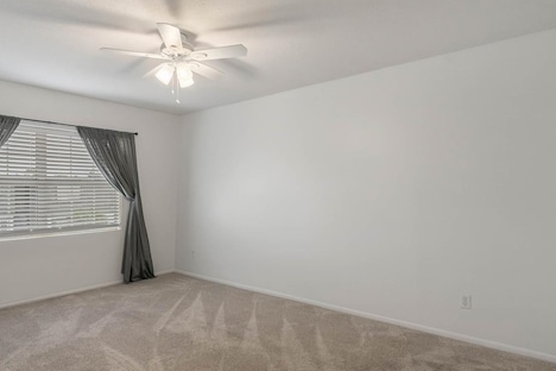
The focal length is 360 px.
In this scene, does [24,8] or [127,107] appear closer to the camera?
[24,8]

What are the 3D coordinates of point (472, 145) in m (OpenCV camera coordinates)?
(1.66, -0.34, 3.27)

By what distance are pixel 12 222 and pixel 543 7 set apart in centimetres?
520

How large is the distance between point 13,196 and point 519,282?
5.04m

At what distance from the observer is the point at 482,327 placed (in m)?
3.20

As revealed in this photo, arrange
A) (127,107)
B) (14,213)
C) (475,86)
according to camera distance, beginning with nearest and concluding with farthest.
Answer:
(475,86)
(14,213)
(127,107)

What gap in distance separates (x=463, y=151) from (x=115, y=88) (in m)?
3.73

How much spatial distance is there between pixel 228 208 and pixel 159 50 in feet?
8.37

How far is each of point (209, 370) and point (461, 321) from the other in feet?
7.33

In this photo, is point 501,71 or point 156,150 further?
point 156,150

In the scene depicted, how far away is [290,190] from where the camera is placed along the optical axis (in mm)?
4410

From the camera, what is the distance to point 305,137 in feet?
14.0

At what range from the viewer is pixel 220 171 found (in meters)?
5.11

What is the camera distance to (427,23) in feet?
9.02

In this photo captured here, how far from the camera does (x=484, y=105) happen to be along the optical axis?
3.21 metres

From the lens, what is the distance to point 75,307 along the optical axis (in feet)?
12.5

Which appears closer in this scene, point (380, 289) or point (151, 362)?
point (151, 362)

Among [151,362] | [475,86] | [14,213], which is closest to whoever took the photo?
[151,362]

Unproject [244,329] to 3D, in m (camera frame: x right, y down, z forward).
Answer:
(-0.33, 1.37, 3.37)

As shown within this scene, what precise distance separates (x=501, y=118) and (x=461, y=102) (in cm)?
34

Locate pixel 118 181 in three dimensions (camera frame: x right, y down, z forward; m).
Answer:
(-2.19, -0.06, 4.73)

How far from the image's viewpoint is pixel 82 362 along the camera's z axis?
8.63 feet

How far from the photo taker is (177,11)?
2.37 metres
